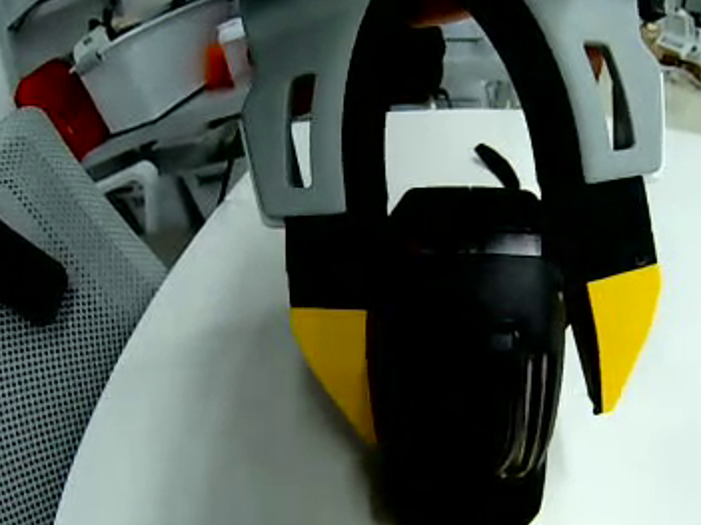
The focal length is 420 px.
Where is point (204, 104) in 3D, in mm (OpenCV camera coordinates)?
(-400, -414, 1014)

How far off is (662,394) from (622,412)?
0.023 m

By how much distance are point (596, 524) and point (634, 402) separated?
56 millimetres

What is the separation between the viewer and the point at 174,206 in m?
1.511

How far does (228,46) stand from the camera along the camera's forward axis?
36.89 inches

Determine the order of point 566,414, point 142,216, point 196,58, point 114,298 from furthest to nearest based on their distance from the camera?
point 142,216
point 196,58
point 114,298
point 566,414

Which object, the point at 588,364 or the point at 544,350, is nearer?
the point at 544,350

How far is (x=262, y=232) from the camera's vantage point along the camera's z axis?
283mm

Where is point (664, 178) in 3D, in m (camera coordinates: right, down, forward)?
(0.241, -0.079, 0.265)

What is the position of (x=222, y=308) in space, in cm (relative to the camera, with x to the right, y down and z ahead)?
(-7.2, 2.3, 22.8)

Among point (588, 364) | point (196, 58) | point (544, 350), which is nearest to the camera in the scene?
point (544, 350)

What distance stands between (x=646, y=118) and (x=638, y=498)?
12.6cm

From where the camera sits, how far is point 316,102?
98 millimetres

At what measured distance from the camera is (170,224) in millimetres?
1508

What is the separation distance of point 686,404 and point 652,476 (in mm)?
40

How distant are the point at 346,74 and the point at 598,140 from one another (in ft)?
0.199

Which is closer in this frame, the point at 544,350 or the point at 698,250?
the point at 544,350

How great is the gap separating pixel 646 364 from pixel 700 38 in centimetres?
442.4

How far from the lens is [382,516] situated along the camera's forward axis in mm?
126

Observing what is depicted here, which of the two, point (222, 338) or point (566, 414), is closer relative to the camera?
point (566, 414)

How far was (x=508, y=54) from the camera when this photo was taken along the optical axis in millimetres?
93

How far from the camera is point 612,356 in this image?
0.317ft

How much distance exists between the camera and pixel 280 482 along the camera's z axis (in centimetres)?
14.3
